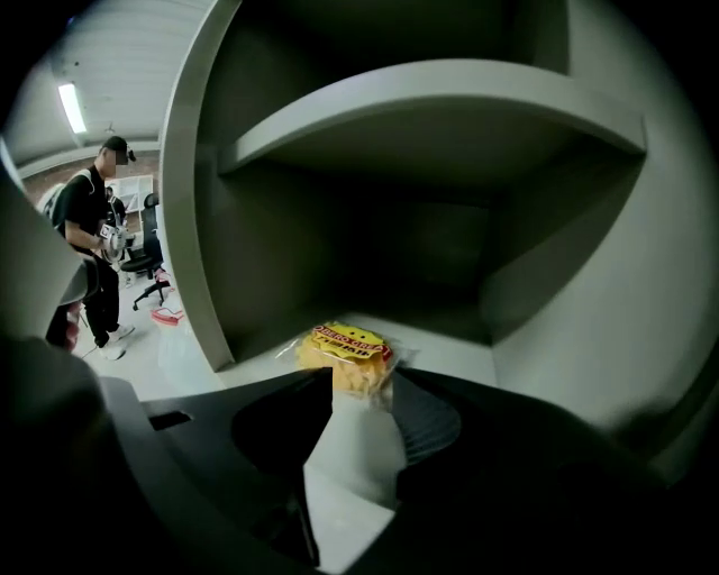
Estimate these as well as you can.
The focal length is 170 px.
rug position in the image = can't see any rug
distance between the surface at (344, 318) and the surface at (264, 352) = 4.8 inches
sensor-to-surface at (480, 366) distance = 6.3 inches
farther target (the surface at (430, 322), the shelf at (449, 355)) = the surface at (430, 322)
